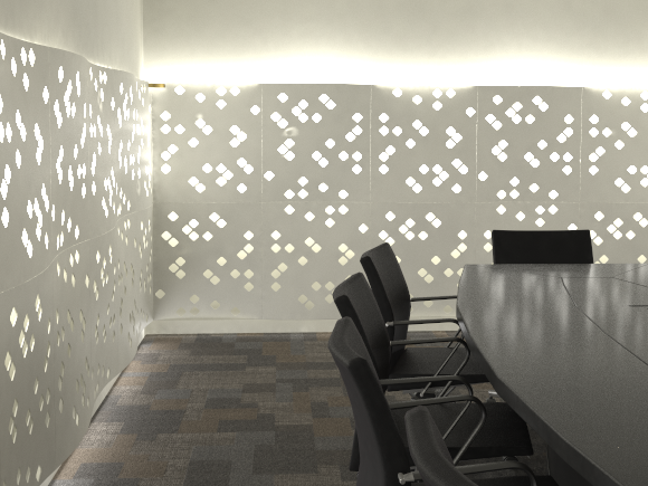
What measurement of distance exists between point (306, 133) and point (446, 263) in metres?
1.07

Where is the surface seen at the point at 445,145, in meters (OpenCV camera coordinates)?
(0.68, -0.54, 5.47)

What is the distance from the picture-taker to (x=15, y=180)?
8.62 ft

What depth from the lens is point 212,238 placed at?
215 inches

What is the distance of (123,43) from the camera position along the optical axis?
4.79 meters

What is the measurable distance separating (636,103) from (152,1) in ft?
9.08

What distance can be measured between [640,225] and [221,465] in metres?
3.11

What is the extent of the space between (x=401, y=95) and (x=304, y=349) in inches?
58.5

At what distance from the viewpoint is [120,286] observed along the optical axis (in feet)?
14.4

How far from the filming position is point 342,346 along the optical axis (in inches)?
76.3

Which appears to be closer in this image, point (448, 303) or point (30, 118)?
point (30, 118)

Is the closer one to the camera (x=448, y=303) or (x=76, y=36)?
(x=76, y=36)

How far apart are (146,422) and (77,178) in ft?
3.56

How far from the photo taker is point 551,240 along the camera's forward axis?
406 cm

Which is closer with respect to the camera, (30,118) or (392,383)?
(392,383)

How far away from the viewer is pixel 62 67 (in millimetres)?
3128

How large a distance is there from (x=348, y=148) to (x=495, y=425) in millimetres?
3019

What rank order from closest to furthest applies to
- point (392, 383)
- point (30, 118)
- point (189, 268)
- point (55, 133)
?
point (392, 383) < point (30, 118) < point (55, 133) < point (189, 268)

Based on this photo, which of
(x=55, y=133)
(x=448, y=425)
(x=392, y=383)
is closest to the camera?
(x=392, y=383)

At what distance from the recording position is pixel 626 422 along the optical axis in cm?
175

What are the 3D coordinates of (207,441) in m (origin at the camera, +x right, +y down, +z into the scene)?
(-0.43, 0.74, 3.76)

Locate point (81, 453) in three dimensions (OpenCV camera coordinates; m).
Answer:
(-0.87, 0.75, 3.64)

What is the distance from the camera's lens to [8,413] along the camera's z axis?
102 inches
